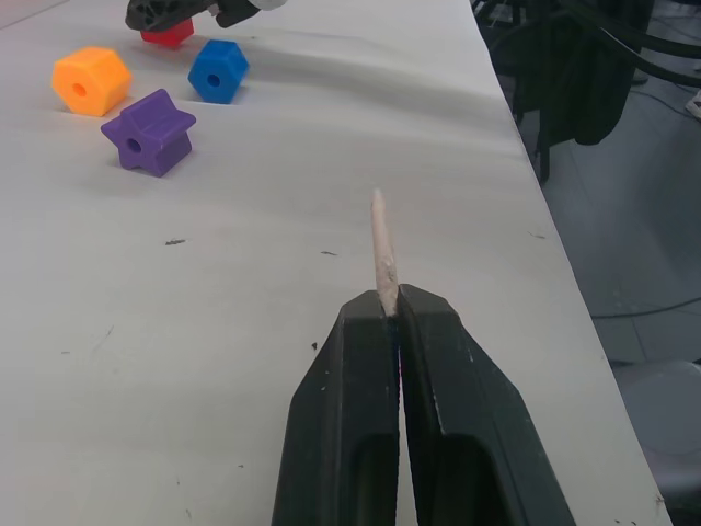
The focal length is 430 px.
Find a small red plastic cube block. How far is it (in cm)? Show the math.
Location: (171, 38)
Edge pixels: (150, 42), (193, 30)
Span in pixels = sqrt((193 - 150)^2 + (42 - 30)^2) = 45 px
Real span ≈ 3.2 cm
Depth = focal length * real span / span in pixels = 430 * 3.2 / 45 = 30.6 cm
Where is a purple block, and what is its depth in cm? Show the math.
Location: (149, 137)
Edge pixels: (119, 161), (182, 111)
Span in pixels = sqrt((182 - 119)^2 + (161 - 111)^2) = 80 px
Real span ≈ 3.8 cm
Depth = focal length * real span / span in pixels = 430 * 3.8 / 80 = 20.4 cm
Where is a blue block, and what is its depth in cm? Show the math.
Location: (220, 66)
Edge pixels: (204, 99), (233, 41)
Span in pixels = sqrt((233 - 204)^2 + (99 - 41)^2) = 65 px
Real span ≈ 3.9 cm
Depth = focal length * real span / span in pixels = 430 * 3.9 / 65 = 25.8 cm
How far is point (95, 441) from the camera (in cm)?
11.7
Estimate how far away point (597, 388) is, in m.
0.14
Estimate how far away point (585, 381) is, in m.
0.14
